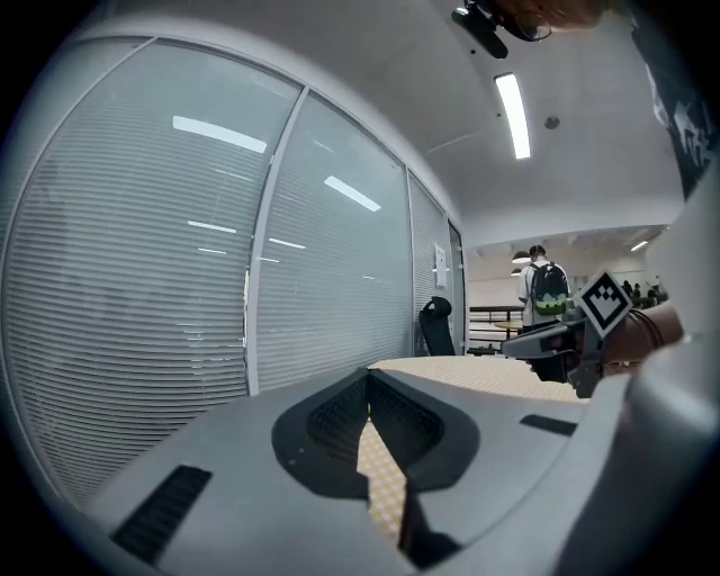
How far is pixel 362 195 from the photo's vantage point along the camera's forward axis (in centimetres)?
97.2

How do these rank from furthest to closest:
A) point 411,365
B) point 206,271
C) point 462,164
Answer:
point 462,164 > point 411,365 > point 206,271

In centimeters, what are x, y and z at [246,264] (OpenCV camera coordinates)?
(-40.0, -7.7, 52.9)

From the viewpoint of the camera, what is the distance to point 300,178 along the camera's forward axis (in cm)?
68.7

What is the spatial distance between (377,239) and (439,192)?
172.6 cm

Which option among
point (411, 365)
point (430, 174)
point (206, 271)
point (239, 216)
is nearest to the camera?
point (206, 271)

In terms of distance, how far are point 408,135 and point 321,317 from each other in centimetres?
235.1

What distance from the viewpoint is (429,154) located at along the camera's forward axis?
203.0 centimetres

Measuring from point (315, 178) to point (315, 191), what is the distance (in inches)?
3.20

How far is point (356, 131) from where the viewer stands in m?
0.984

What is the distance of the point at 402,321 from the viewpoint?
46.07 inches

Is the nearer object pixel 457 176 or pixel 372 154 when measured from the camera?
pixel 372 154

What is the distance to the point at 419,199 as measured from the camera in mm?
1566

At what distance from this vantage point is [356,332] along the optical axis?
868 millimetres

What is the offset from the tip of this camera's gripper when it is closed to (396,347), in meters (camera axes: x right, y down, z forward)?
(0.235, 0.358, 1.001)

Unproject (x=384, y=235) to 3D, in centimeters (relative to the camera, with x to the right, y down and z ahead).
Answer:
(15.3, -34.0, 109.0)

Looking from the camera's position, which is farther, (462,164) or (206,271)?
(462,164)

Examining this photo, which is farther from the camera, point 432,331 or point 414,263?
point 414,263

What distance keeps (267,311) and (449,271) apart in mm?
2071

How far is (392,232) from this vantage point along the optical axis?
3.789 feet

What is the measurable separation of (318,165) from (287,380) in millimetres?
1018

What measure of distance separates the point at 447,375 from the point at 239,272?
2.948ft

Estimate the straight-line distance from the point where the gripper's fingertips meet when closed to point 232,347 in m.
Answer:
0.589

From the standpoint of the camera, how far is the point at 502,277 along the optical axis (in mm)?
3644

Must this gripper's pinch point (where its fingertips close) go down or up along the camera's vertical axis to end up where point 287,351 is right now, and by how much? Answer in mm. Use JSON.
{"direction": "down", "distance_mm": 200}

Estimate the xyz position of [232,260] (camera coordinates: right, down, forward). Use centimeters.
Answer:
(-43.7, -9.0, 49.4)

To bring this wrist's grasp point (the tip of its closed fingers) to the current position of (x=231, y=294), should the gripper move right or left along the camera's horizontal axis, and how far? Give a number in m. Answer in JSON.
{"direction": "left", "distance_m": 0.441}
